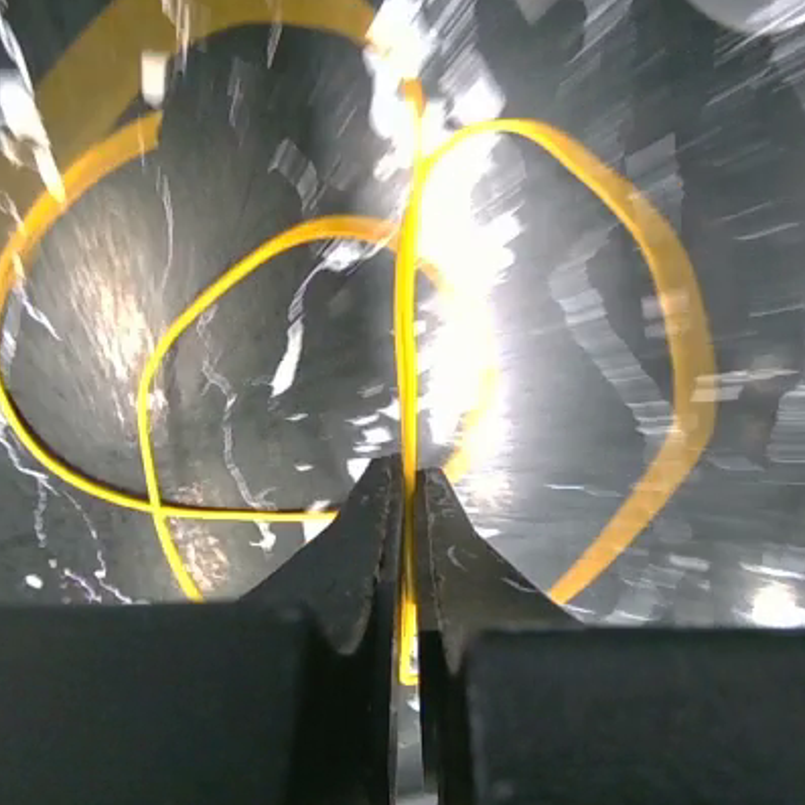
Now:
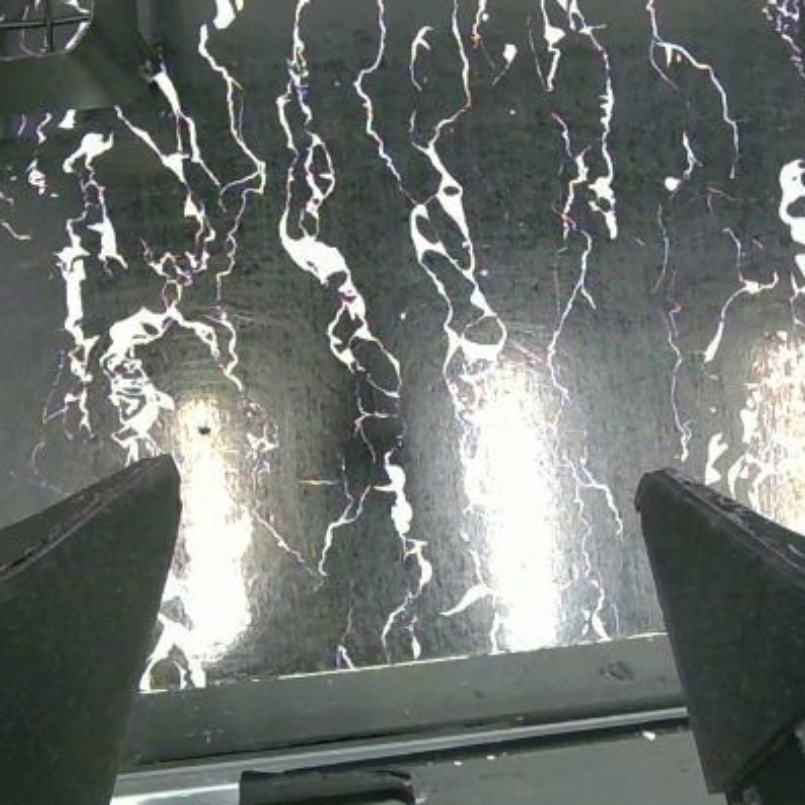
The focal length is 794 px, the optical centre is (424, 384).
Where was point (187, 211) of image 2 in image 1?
out of view
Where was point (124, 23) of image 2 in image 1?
out of view
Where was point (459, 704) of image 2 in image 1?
out of view
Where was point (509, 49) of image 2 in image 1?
out of view
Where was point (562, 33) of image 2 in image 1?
out of view
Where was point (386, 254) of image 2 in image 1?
out of view
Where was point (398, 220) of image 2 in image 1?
out of view
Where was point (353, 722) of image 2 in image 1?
out of view
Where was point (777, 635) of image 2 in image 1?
on the gripper
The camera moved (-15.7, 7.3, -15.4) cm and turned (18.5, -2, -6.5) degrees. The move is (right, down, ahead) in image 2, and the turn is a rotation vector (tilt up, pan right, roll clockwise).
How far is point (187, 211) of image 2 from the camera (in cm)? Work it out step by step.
Match in image 1: out of view, so can't triangulate
Depth by eye ≈ 32.9 cm
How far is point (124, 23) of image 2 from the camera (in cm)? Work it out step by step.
Match in image 1: out of view, so can't triangulate
Depth by eye ≈ 29.1 cm
